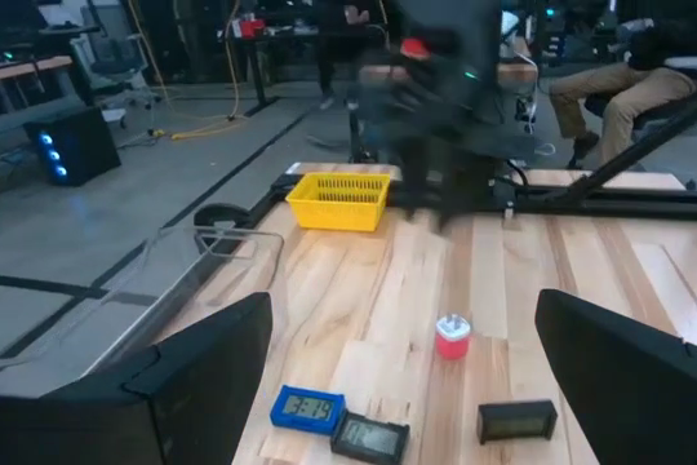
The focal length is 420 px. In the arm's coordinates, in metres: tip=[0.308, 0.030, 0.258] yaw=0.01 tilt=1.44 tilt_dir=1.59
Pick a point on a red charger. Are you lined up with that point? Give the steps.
Red charger: at (453, 328)
Spot straight below the gripper: below the picture
Offset right in the picture ≈ 0.059 m
Offset up in the picture ≈ 0.249 m
Picture right, in the arm's axes = (cos(yaw), sin(yaw)) = (cos(0.01), sin(0.01)) = (1.000, 0.010)
Picture up, in the arm's axes = (-sin(yaw), cos(yaw)) = (-0.010, 1.000)
Move = offset right · picture right + offset up · picture up = 0.059 · (1.000, 0.010) + 0.249 · (-0.010, 1.000) = (0.057, 0.250) m
Goal = tip + move = (0.308, 0.030) + (0.057, 0.250) = (0.365, 0.280) m
Length of the move = √(0.057² + 0.250²) = 0.256 m
Lined up (within 0.02 m)? 0.256 ≥ 0.02, so no
